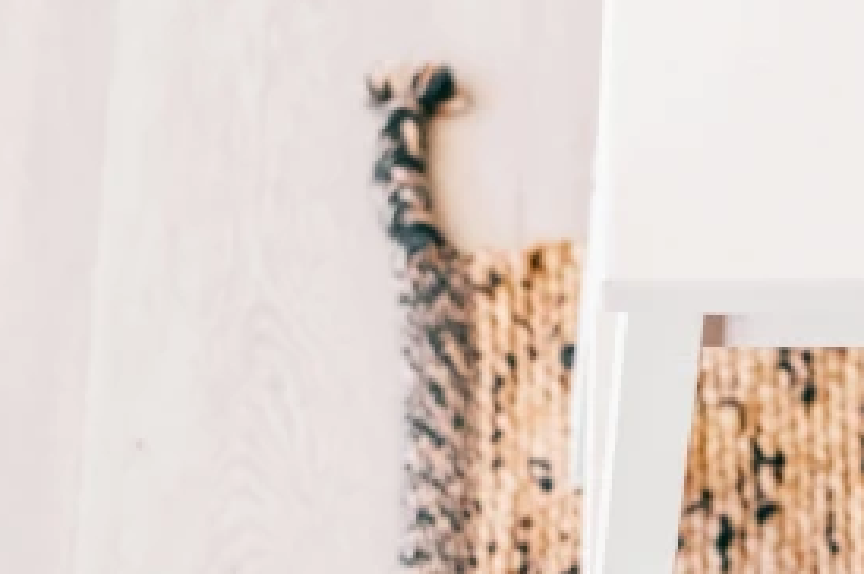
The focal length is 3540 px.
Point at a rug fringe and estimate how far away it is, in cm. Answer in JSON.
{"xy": [408, 146], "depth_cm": 132.8}
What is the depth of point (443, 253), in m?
1.317
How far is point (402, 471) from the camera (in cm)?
129.2
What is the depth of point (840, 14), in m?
0.870
